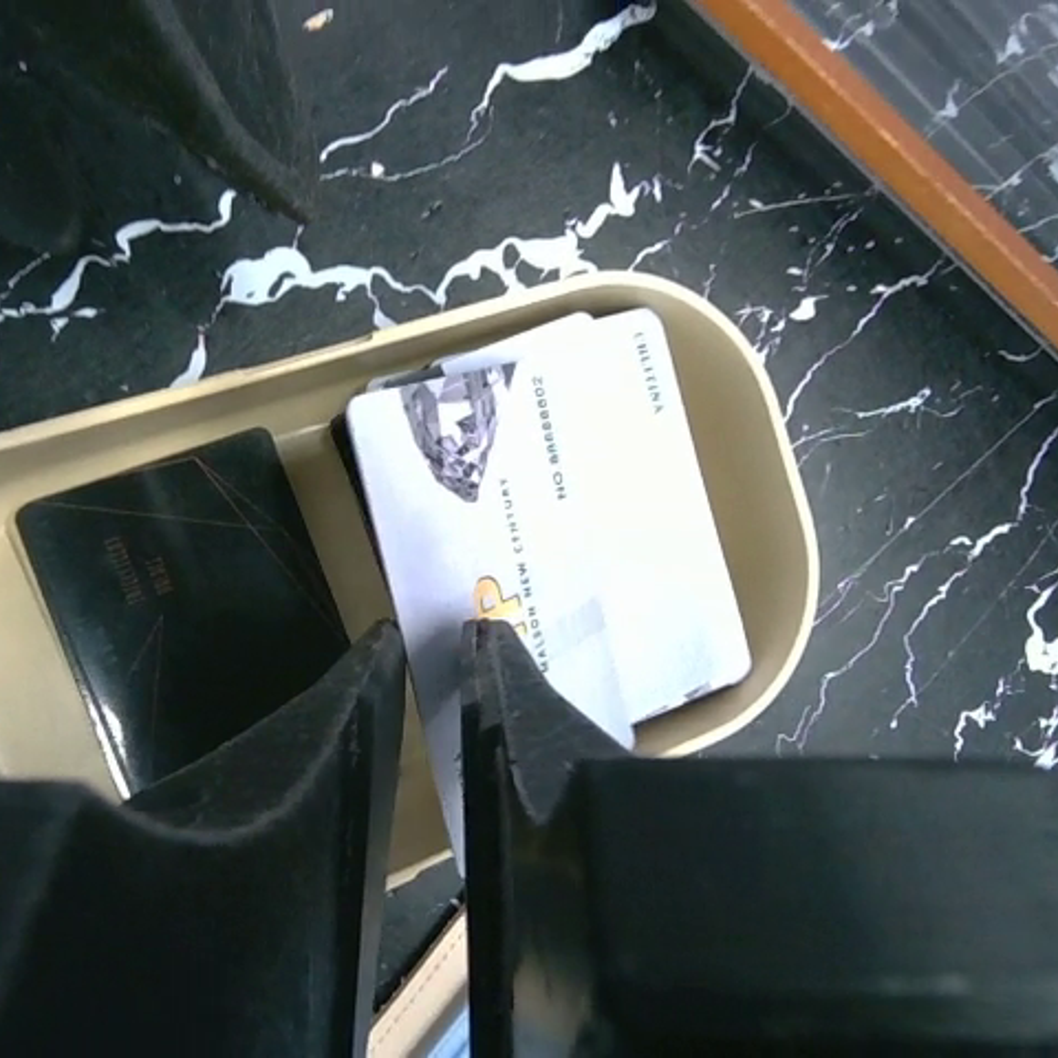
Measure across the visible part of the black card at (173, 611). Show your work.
Real span ≈ 5.5 cm
Edges: (67, 652), (317, 557)
Span in pixels = √((317 - 67)² + (652 - 557)²) = 267 px
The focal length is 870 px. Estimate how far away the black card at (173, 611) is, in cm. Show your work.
Distance from the camera = focal length · real span / span in pixels = 870 · 5.5 / 267 = 17.9 cm
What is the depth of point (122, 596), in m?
0.182
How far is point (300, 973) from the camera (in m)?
0.061
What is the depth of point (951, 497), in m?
0.257
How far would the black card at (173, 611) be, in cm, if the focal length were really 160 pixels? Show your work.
Distance from the camera = focal length · real span / span in pixels = 160 · 5.5 / 267 = 3.3 cm
